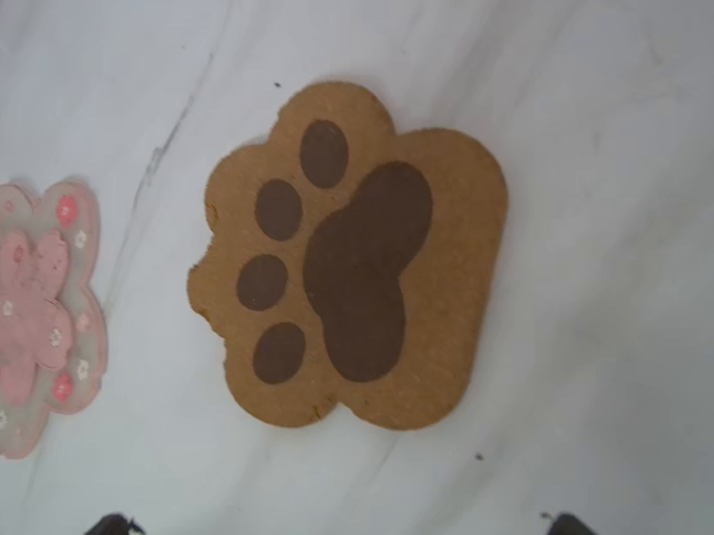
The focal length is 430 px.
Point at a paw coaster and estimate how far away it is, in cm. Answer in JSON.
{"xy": [350, 257], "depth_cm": 15.2}
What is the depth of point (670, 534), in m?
0.105
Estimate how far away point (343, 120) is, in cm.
15.7
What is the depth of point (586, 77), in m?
0.122
